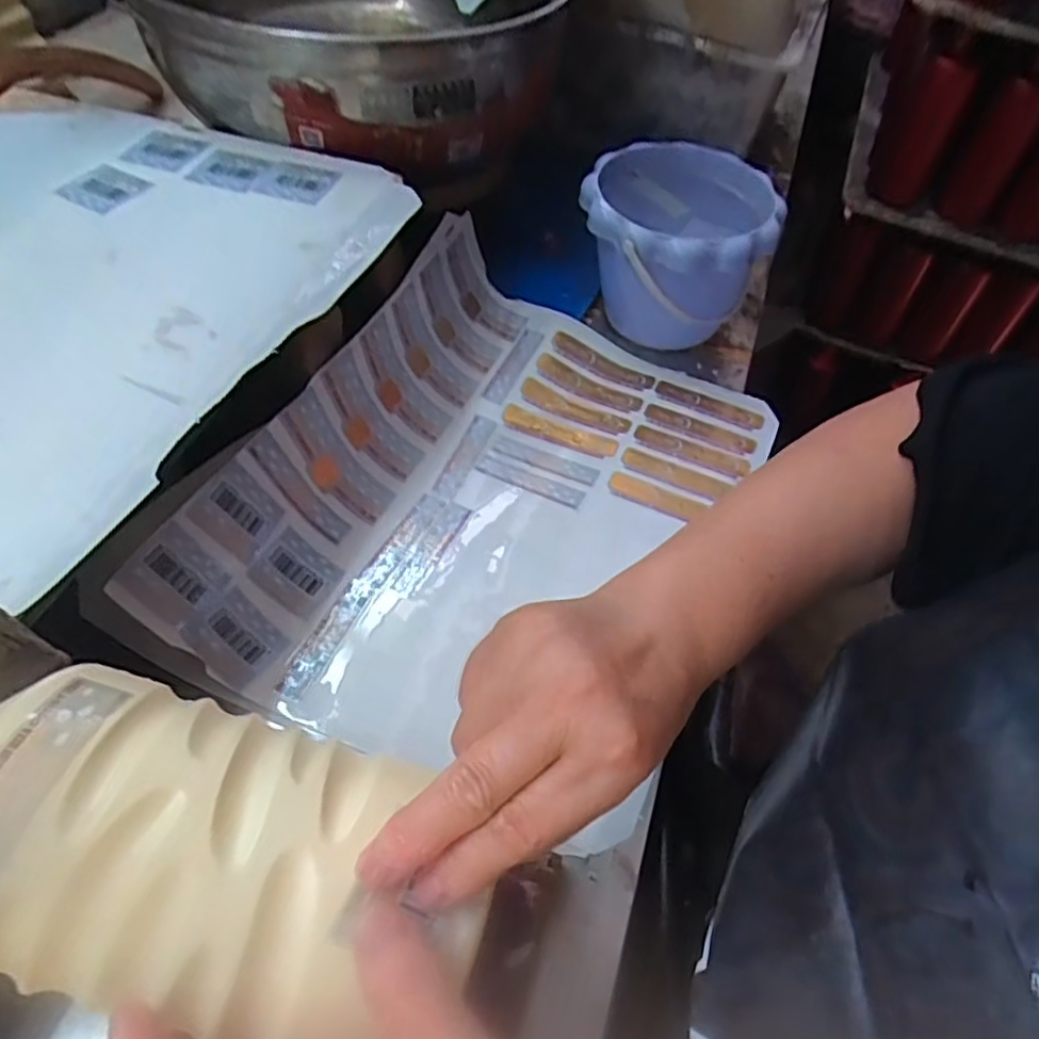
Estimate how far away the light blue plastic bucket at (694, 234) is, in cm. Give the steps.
Edges: (681, 142), (681, 350)
Actual size ≈ 17.3 cm
Size in pixels = 350 − 142 = 208 px
Focal length ≈ 680 px
Depth = focal length × actual size / size in pixels = 680 × 17.3 / 208 = 56.6 cm
